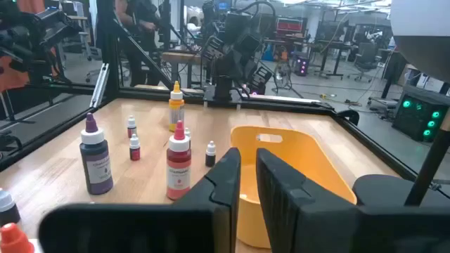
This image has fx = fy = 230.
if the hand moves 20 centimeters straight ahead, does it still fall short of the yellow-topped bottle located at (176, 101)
Yes.
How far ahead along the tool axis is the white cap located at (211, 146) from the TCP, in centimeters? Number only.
28
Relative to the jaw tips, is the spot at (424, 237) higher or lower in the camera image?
Lower.
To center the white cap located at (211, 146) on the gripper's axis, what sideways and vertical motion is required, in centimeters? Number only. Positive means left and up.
(+3, -13)
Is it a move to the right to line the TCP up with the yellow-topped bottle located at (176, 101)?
No.
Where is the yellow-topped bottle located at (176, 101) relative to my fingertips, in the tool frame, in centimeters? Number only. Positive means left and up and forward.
(+12, -8, +41)
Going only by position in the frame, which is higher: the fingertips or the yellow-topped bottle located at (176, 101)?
The yellow-topped bottle located at (176, 101).
